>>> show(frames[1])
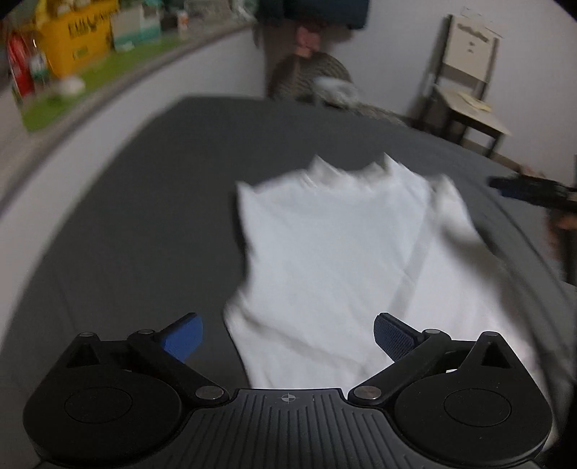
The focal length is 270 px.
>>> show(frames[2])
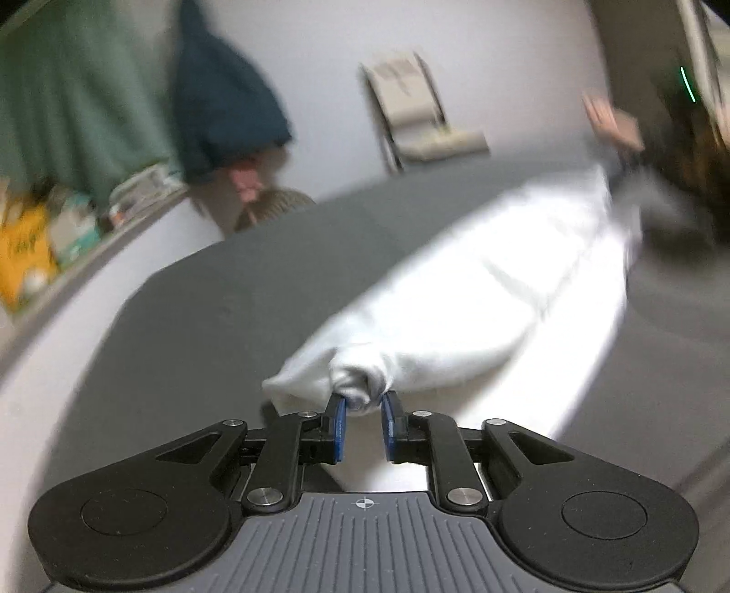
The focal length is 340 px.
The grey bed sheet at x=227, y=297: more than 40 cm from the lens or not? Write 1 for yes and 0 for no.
1

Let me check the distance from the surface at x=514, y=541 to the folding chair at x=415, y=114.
The direct distance between the surface at x=514, y=541 and the folding chair at x=415, y=114 works out to 205.9 cm.

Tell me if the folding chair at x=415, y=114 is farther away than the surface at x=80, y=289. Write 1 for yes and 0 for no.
1

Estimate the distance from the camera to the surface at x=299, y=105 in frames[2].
The estimated depth of the surface at x=299, y=105 in frames[2] from the camera is 157.3 cm.

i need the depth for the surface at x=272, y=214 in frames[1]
The depth of the surface at x=272, y=214 in frames[1] is 40.2 cm.

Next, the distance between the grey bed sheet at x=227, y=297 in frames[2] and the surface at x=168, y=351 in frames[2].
Taking depth into account, the grey bed sheet at x=227, y=297 in frames[2] and the surface at x=168, y=351 in frames[2] are 13.6 cm apart.

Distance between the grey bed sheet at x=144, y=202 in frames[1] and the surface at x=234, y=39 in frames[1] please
A straight line from the grey bed sheet at x=144, y=202 in frames[1] to the surface at x=234, y=39 in frames[1] would be 91.0 cm long.

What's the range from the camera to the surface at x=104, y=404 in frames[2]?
From the look of it, the surface at x=104, y=404 in frames[2] is 37.6 cm from the camera.

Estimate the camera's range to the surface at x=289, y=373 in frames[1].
Looking through the camera, the surface at x=289, y=373 in frames[1] is about 27.5 cm away.

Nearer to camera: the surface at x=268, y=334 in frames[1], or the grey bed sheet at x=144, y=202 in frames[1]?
Of the surface at x=268, y=334 in frames[1] and the grey bed sheet at x=144, y=202 in frames[1], nearest the camera position is the surface at x=268, y=334 in frames[1].

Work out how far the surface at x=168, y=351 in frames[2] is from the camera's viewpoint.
The camera is separated from the surface at x=168, y=351 in frames[2] by 44.0 cm.

